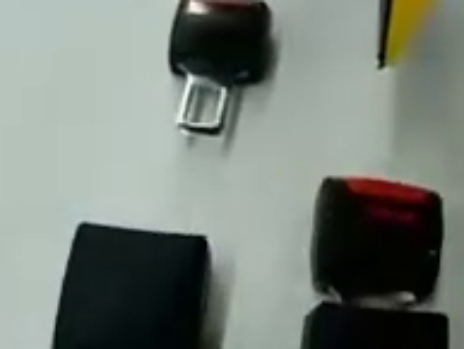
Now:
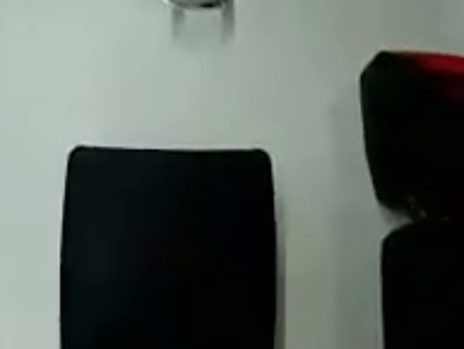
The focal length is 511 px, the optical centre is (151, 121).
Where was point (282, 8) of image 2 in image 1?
[272, 140]
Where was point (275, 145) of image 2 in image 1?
[238, 245]
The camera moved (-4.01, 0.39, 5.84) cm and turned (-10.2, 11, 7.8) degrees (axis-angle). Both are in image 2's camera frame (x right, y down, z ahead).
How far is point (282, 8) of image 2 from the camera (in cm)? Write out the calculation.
Match in image 1: (272, 140)
Lens distortion: too large to triangulate
Estimated depth ~ 18.6 cm
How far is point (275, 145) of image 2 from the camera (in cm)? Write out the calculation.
Match in image 1: (238, 245)
Lens distortion: small
Corrected for the turn = (238, 245) rotated by (10.2, -11, -7.8) degrees = (147, 145)
Parallax in x = 147 - 275 = -128 px
Pixels from centre = 147 - 151 = -4 px
Depth = (focal length * move right - pixels from centre * move ahead) / parallax = (511 * (-4.01) - (-4) * 5.84) / (-128) = (-2049.11 - (-23.36)) / (-128) = -2025.75 / (-128) = 15.8 cm
